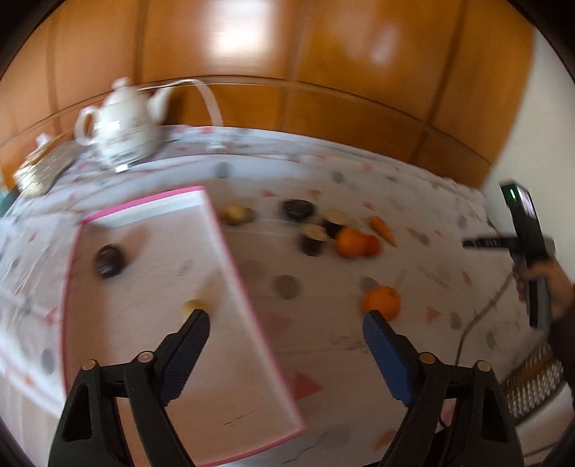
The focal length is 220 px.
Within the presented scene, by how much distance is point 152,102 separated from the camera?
1.039 ft

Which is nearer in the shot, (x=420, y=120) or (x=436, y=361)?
(x=436, y=361)

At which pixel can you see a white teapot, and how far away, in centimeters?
[122, 129], 28.9 centimeters

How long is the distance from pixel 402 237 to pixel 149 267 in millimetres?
376

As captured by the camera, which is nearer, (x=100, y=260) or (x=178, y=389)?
(x=178, y=389)

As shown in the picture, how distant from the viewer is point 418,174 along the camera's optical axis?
538mm

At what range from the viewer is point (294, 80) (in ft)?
1.287

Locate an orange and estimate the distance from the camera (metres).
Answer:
[381, 303], 0.206 metres

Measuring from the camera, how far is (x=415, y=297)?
25.4cm

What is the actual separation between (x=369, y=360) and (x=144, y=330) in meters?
0.218

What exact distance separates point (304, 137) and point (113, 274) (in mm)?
476

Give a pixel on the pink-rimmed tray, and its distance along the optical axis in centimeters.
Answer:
(230, 262), 20.3 centimeters

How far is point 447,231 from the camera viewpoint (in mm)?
389

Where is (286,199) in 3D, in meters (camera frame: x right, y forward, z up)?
(0.001, 0.344, 0.081)

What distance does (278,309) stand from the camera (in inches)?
8.37

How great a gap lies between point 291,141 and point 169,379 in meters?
0.518

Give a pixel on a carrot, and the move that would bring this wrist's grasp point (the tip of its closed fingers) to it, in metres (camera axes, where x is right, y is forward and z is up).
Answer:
[382,228], offset (0.153, 0.194, 0.069)

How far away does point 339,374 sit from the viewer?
6.92 inches

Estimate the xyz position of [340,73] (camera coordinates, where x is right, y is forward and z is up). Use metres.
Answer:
(0.125, 0.372, 0.402)

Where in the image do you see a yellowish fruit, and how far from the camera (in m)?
(234,214), 0.268 m

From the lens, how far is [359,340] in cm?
20.3

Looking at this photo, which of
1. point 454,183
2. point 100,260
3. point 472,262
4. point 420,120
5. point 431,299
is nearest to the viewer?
point 100,260

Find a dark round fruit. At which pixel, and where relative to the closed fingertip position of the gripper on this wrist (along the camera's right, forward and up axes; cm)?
(110, 255), offset (-19.3, 5.6, 2.9)
